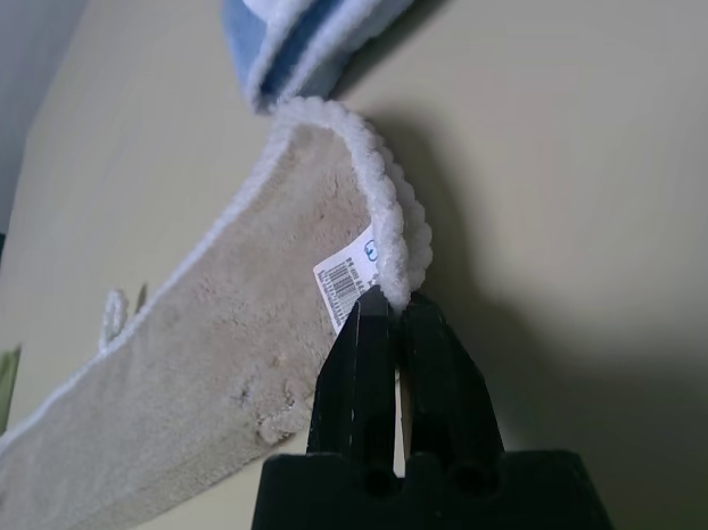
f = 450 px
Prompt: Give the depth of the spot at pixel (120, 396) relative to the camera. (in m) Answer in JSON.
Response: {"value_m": 0.238}

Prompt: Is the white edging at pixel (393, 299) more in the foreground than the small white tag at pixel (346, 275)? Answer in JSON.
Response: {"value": true}

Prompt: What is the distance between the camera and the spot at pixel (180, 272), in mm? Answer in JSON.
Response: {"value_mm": 224}

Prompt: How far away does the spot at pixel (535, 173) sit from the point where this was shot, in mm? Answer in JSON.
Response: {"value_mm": 114}

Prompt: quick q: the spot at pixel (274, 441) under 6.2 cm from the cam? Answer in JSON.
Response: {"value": false}

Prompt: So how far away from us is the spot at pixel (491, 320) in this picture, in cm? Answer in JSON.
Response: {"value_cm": 11.5}

